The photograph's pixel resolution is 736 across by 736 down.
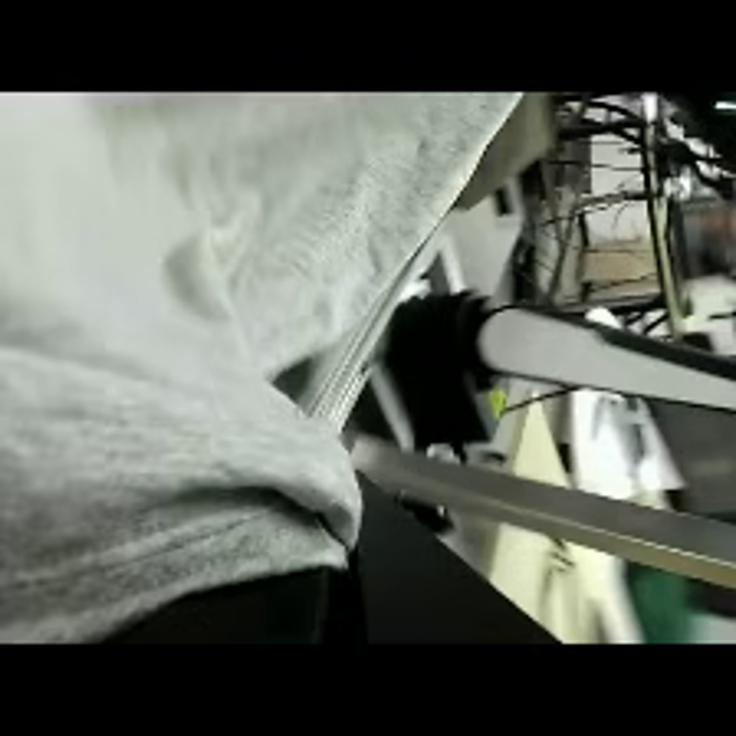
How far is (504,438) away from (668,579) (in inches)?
24.82

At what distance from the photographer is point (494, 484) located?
19.61 inches

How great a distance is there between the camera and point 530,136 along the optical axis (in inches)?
35.15

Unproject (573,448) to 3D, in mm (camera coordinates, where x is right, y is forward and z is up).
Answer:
(371, 1270, -109)

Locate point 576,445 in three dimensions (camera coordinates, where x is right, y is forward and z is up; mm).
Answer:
(380, 1285, -105)

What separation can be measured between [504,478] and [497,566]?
36.8 centimetres

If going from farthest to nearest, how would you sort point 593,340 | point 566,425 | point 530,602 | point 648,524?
point 566,425 → point 530,602 → point 593,340 → point 648,524

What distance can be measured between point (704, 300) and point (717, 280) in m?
0.094

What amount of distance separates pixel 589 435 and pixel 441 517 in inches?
27.17

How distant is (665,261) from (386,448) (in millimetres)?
2467

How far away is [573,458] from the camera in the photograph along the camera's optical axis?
1.265m

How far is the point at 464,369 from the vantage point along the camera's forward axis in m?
0.685

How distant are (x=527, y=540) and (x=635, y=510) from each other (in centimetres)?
48.1

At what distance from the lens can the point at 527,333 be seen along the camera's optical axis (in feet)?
2.107

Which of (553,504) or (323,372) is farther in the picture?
(323,372)

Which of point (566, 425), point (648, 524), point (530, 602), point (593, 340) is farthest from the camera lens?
point (566, 425)

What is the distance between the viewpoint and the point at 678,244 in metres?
2.937

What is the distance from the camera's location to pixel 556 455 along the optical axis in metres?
1.087

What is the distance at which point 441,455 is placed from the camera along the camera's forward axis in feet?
2.517

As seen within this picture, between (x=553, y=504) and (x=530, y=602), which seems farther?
(x=530, y=602)

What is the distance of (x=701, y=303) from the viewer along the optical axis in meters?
3.115

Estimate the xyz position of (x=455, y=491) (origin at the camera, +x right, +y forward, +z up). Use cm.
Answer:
(7.1, 50.1, -7.0)
